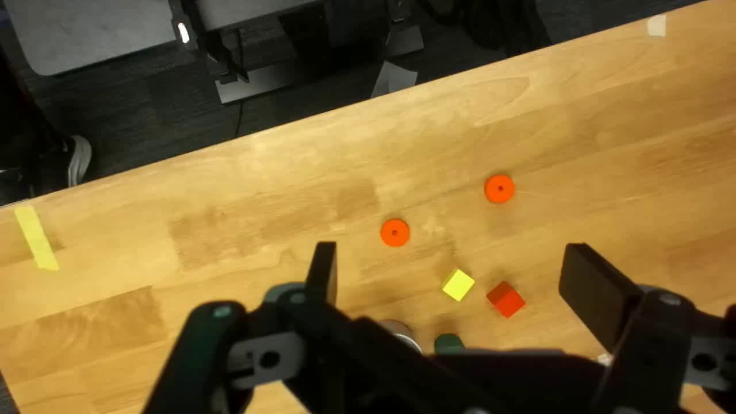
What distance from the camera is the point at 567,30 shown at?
4.091ft

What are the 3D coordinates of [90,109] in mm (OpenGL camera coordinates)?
(-803, 287, -1213)

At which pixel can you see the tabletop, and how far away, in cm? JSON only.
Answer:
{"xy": [259, 195], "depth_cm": 54.0}

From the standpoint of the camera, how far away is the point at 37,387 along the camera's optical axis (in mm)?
564

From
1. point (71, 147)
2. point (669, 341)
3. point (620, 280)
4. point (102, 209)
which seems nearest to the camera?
point (669, 341)

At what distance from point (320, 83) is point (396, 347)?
121.9 cm

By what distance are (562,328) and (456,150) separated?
0.290 metres

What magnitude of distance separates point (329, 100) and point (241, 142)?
29.54 inches

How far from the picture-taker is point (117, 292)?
55.0 cm

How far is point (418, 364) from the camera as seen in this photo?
0.083 meters

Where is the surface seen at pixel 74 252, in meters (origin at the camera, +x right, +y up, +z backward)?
(-0.378, -0.055, -0.540)

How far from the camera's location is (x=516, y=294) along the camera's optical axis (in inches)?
21.30

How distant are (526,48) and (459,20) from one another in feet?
0.684

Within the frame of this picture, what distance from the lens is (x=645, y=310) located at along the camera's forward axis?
0.109 metres

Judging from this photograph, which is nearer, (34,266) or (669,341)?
(669,341)

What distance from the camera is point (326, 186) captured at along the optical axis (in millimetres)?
542

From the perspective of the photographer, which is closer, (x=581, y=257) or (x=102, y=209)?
(x=581, y=257)

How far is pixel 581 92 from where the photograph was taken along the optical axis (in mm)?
539
